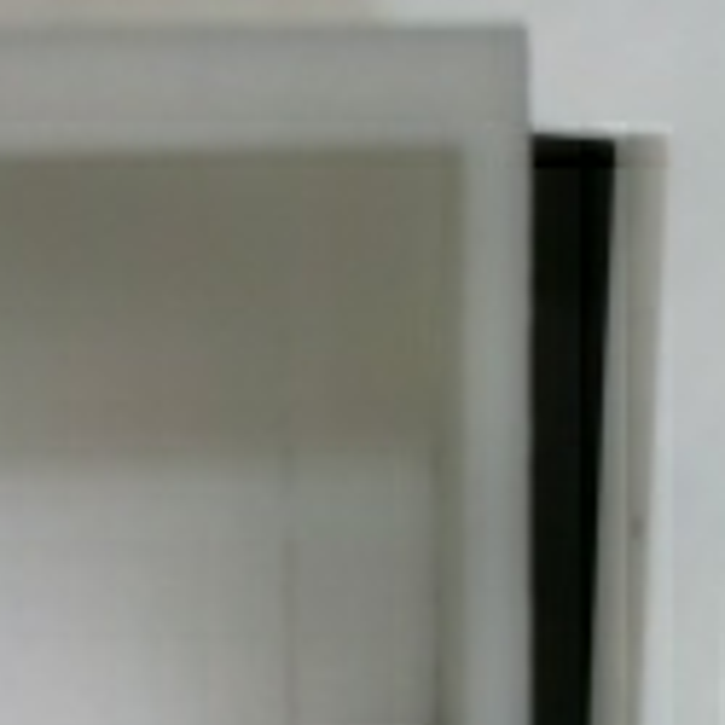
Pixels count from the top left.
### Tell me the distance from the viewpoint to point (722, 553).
6.0 in

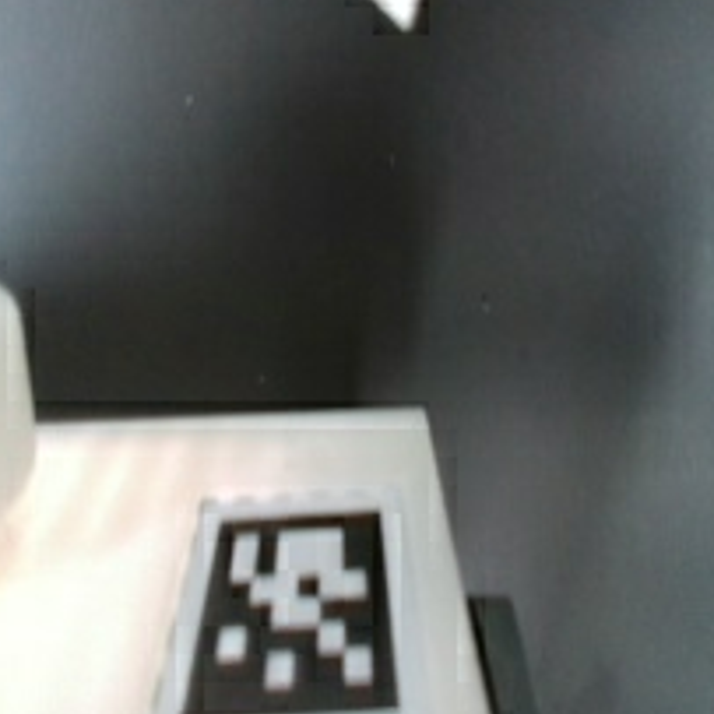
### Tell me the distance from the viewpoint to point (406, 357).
4.0 in

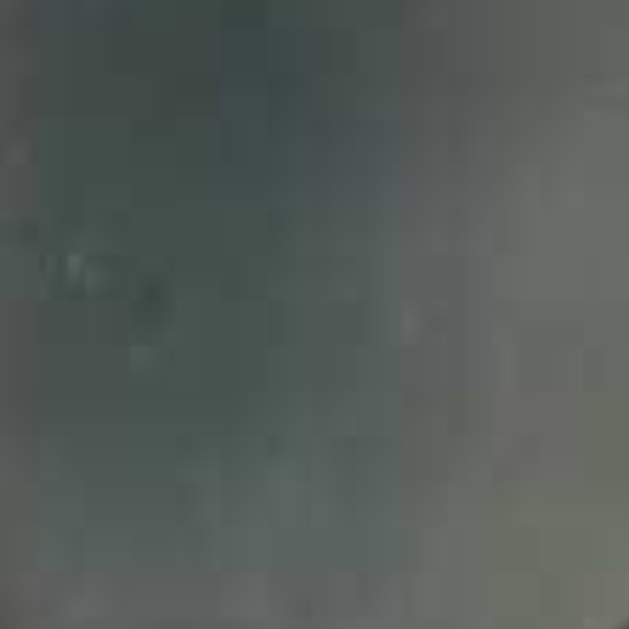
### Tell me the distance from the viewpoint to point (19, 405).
6.6 in

